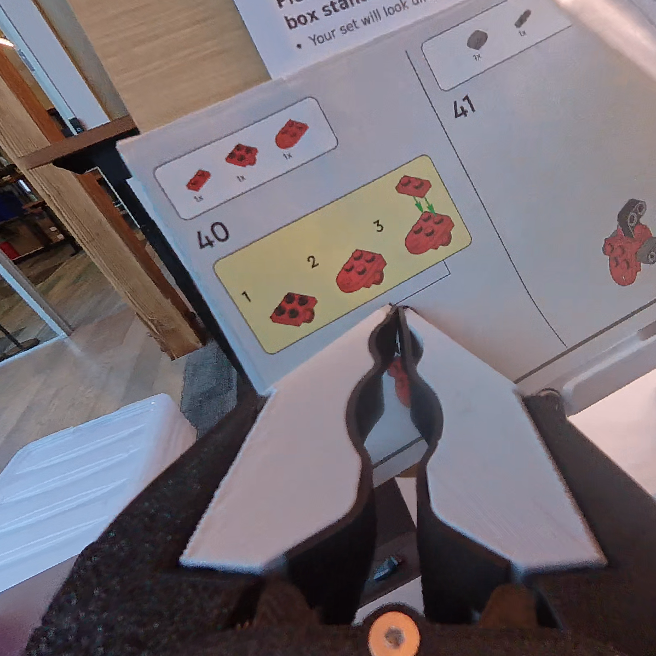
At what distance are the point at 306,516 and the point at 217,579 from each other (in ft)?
0.049

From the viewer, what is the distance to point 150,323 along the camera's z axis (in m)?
2.424

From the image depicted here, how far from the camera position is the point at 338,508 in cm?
7.1

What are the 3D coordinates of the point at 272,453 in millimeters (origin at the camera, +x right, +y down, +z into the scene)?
(-9, 24, 84)

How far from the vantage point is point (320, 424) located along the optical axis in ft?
0.294

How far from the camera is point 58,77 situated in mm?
3124

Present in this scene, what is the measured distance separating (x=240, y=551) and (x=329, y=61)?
137mm

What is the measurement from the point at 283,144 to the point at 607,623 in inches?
5.58

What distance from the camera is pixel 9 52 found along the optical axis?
3.410 metres

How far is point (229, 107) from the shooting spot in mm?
146

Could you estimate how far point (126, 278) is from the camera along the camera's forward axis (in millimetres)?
2317

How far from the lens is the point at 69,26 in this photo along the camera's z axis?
121.93 inches

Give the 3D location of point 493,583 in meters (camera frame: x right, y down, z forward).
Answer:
(0.026, 0.040, 0.061)

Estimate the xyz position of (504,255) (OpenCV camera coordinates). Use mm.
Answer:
(59, -23, 140)

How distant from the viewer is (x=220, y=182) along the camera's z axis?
0.146m
